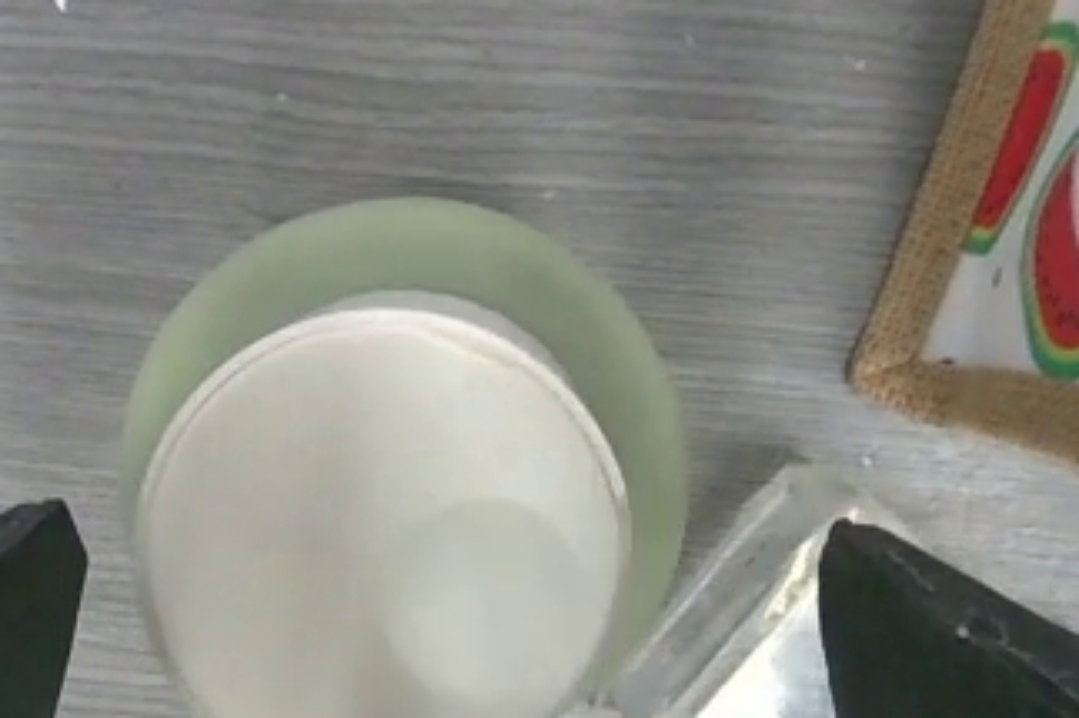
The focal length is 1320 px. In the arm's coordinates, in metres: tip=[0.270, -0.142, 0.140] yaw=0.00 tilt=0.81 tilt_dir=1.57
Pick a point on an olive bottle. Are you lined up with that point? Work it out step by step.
Olive bottle: pixel (382, 542)
Where the gripper would land, going straight down: (445, 545)
Error right in the picture: about -0.005 m
Error up in the picture: about 0.006 m
Picture right, in the arm's axes = (cos(yaw), sin(yaw)) = (cos(0.00), sin(0.00)) = (1.000, 0.000)
Picture up, in the arm's axes = (-sin(yaw), cos(yaw)) = (0.000, 1.000)
Move = error right * picture right + error up * picture up = -0.005 * (1.000, 0.000) + 0.006 * (0.000, 1.000) = (-0.005, 0.006) m
New position = tip + move = (0.270, -0.142) + (-0.005, 0.006) = (0.265, -0.136) m
Distance to move = sqrt((-0.005)^2 + 0.006^2) = 0.008 m
Lined up (within 0.02 m)? 0.008 < 0.02, so yes
